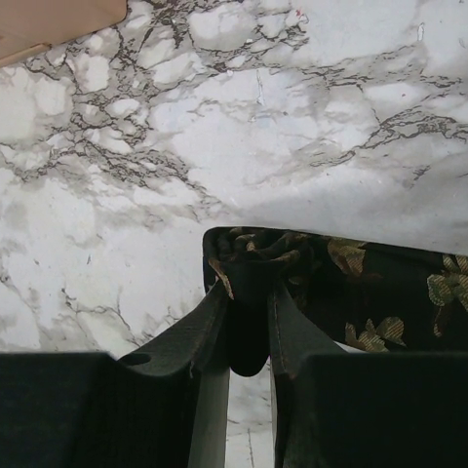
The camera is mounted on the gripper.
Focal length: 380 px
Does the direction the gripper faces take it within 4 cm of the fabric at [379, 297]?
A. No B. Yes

A

